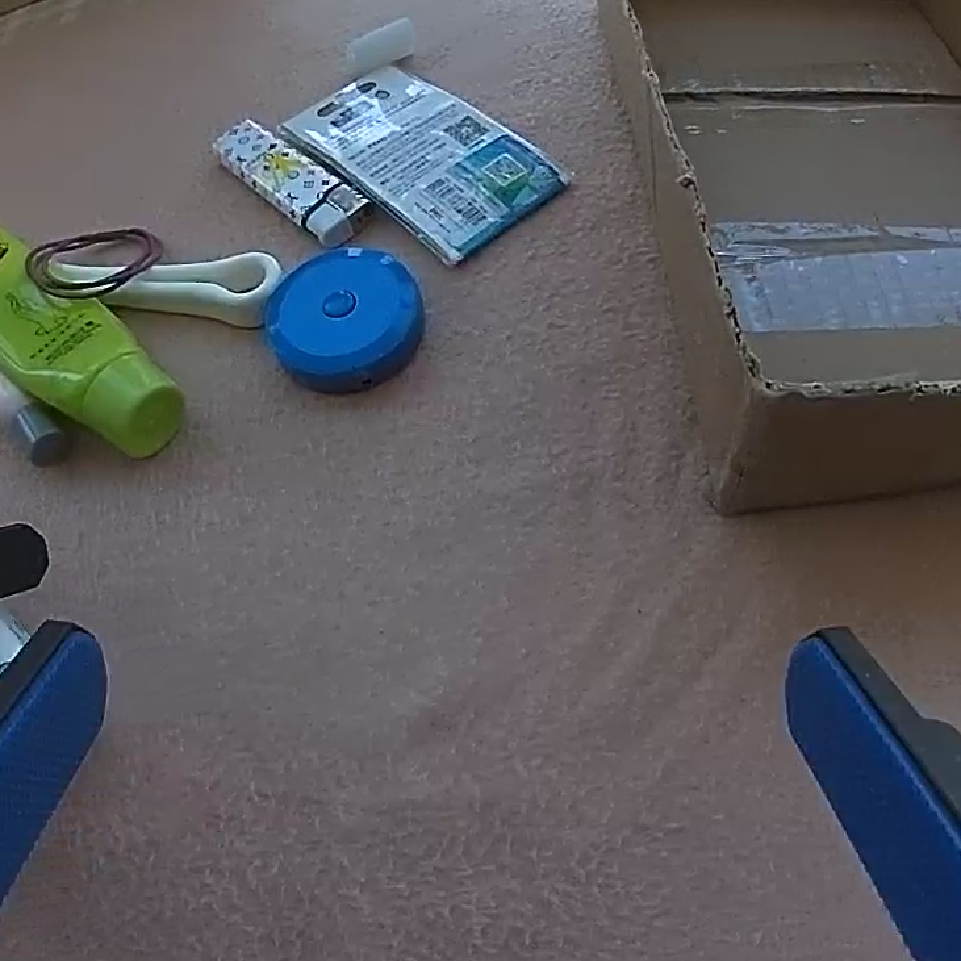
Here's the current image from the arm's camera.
After a horizontal flip of the picture, which one should I tell a viewer is the leftmost, the green tube or the blue tape measure?
[A] the green tube
[B] the blue tape measure
-> B
Would taping a card over the right half of the image leave the green tube mostly uncovered?
[A] yes
[B] no
-> A
